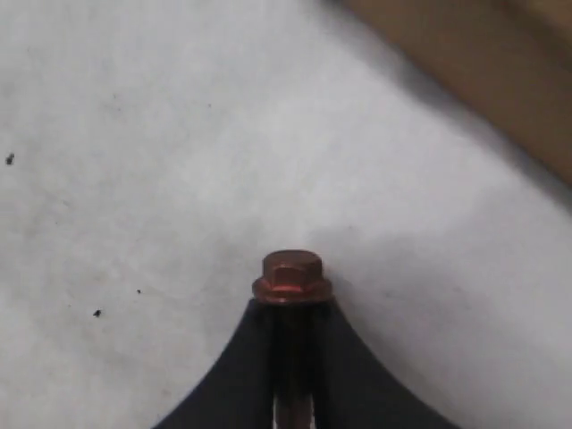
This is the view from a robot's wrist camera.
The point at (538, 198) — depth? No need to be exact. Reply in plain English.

Along the camera's viewing axis, the point at (538, 198) is 0.12 m out.

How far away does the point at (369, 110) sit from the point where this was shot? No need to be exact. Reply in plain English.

The depth of the point at (369, 110) is 0.12 m.

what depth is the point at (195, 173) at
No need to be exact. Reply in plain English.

The range from the camera to the point at (195, 173) is 0.12 m.

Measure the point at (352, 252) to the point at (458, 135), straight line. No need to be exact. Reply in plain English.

The 3D distance between the point at (352, 252) and the point at (458, 135) comes to 0.04 m.

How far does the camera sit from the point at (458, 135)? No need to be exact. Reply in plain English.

From where the picture was taken, the point at (458, 135) is about 0.12 m away.

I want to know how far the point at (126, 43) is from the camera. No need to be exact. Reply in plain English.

Seen from the camera, the point at (126, 43) lies at a depth of 0.12 m.

